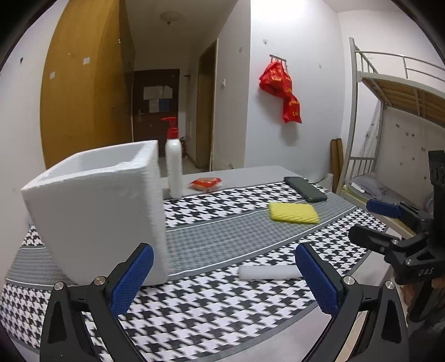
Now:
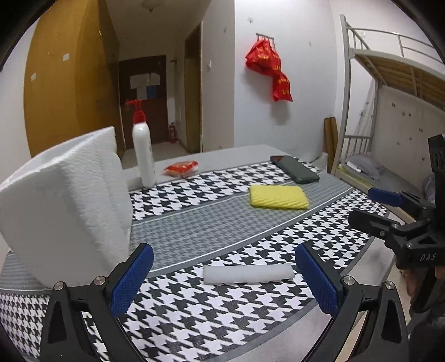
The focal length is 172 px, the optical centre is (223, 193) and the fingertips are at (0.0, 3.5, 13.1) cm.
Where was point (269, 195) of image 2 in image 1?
[286, 211]
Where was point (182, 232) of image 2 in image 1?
[215, 239]
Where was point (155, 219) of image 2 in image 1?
[188, 226]
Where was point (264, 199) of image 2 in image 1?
[281, 214]
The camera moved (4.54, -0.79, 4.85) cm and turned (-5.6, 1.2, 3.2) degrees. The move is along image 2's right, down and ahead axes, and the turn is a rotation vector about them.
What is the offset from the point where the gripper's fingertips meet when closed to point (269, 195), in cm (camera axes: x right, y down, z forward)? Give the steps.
Same point in image 1: (286, 211)
Lens distortion: too large to triangulate
Estimated depth ≈ 31.9 cm
Right of the camera ≈ 8.7 cm
Down from the camera ≈ 0.4 cm
Offset = (right, down, depth) − fingertips = (8.7, 0.4, 31.9) − (0.0, 3.5, 13.1) = (8.7, -3.1, 18.8) cm
Is that point where the fingertips would close? no
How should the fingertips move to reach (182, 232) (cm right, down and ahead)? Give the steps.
Same point in image 1: (215, 239)
Lens distortion: small
With the camera's turn undone = (215, 239) rotated by (5.6, -1.2, -3.2) degrees = (214, 222)
Shift in x = 214 − 182 = 32 px
Pixels from centre = 214 − 223 = -9 px
Depth = (focal length × move right − pixels from centre × move ahead) ÷ shift = (172 × 4.54 − (-9) × 4.85) ÷ 32 = (780.88 − (-43.65)) ÷ 32 = 824.53 ÷ 32 = 25.8 cm
Right of the camera ≈ -6.4 cm
Down from the camera ≈ 6.1 cm
Offset = (right, down, depth) − fingertips = (-6.4, 6.1, 25.8) − (0.0, 3.5, 13.1) = (-6.4, 2.6, 12.7) cm
Is that point where the fingertips would close? no
